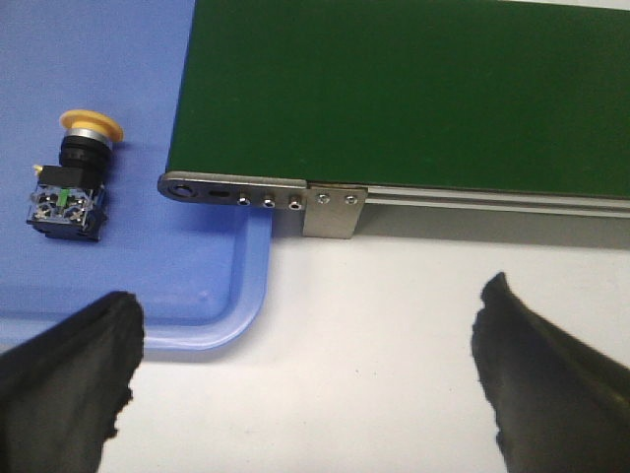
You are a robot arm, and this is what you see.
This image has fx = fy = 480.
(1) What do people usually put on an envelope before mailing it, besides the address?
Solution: A postage stamp
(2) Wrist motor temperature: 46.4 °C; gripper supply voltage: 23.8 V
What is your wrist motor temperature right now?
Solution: 46.4 °C
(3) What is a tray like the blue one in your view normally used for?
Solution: It is used for holding or carrying items and keeping them together.
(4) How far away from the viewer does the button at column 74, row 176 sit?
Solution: 11.5 inches
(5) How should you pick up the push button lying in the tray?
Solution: Grip its body gently from the sides.
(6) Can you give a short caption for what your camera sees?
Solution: Workbench with a green belt and blue tray
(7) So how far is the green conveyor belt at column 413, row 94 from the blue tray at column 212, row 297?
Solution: 6.9 inches
